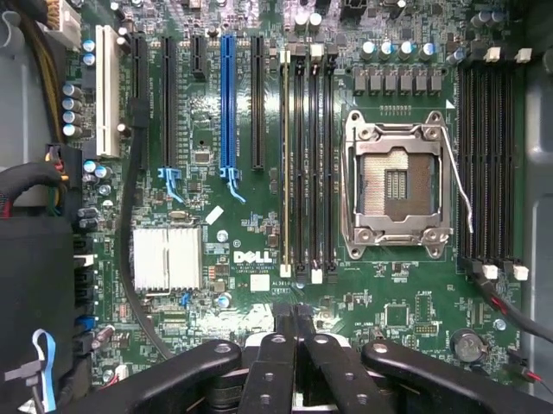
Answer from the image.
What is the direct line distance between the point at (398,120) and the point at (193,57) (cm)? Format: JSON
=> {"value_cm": 14.7}
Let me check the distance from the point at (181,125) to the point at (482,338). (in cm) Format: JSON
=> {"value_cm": 25.9}
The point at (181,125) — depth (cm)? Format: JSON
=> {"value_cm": 23.7}
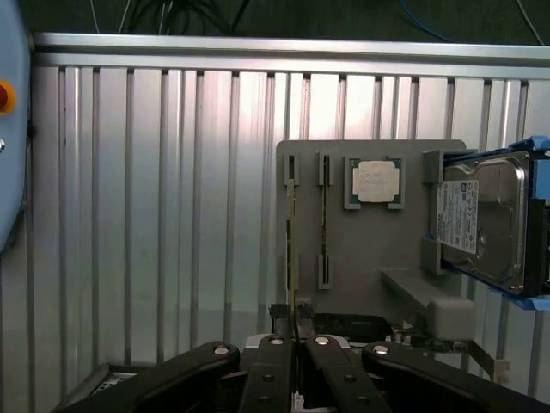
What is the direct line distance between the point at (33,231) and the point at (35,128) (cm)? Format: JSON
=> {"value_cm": 11.9}
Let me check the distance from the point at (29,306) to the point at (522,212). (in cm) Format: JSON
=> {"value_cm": 49.9}
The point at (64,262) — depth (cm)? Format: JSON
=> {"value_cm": 39.1}
